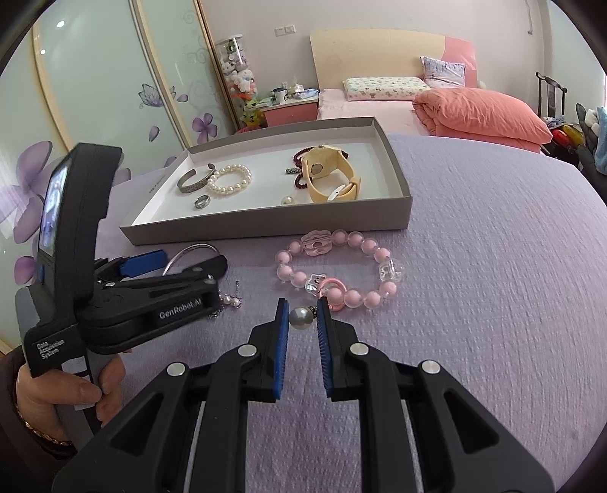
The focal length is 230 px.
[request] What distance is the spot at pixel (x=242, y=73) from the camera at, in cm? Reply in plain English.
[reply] The spot at pixel (x=242, y=73) has a depth from the camera of 154.2 cm.
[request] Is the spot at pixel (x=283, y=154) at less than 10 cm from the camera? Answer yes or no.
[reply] no
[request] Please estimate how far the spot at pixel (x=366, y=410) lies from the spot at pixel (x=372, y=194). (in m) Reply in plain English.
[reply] The actual distance between the spot at pixel (x=366, y=410) and the spot at pixel (x=372, y=194) is close to 0.206 m.
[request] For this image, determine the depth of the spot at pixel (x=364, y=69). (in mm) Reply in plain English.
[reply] The spot at pixel (x=364, y=69) has a depth from the camera of 1491 mm.
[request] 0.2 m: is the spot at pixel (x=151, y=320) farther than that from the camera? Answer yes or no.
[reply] no
